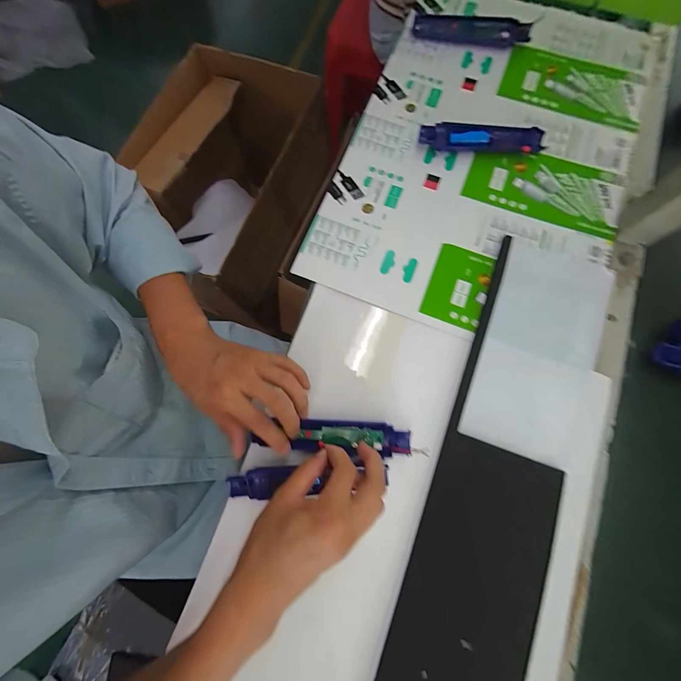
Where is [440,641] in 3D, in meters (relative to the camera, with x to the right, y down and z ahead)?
(0.109, 0.329, 0.325)

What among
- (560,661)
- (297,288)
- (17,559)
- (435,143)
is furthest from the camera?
(297,288)

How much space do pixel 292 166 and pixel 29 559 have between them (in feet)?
2.61

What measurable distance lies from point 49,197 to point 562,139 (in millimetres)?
607

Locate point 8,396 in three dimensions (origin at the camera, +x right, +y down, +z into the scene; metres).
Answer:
(-0.183, 0.031, 0.164)

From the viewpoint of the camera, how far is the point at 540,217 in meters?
0.40

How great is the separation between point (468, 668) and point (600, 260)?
1.597ft

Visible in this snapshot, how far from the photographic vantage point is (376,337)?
36.2 centimetres

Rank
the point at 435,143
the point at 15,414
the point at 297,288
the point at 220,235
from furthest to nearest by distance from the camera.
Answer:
the point at 220,235 → the point at 297,288 → the point at 435,143 → the point at 15,414

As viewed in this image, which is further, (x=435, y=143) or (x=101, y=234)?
(x=435, y=143)

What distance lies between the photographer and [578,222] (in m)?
0.39

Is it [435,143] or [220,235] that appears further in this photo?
[220,235]

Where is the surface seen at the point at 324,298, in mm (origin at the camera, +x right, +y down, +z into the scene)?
(-20, -52, 371)

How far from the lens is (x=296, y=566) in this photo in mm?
219

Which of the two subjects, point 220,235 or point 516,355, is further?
point 220,235

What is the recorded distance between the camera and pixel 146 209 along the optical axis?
341 millimetres

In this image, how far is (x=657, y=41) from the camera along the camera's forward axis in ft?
1.51

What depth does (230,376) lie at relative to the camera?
0.28 m

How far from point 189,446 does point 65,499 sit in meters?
0.14

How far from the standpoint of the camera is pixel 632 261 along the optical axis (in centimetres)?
37.9

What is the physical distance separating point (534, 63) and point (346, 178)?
0.35 m

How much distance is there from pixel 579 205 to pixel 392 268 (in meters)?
0.27

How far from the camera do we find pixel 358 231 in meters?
0.39
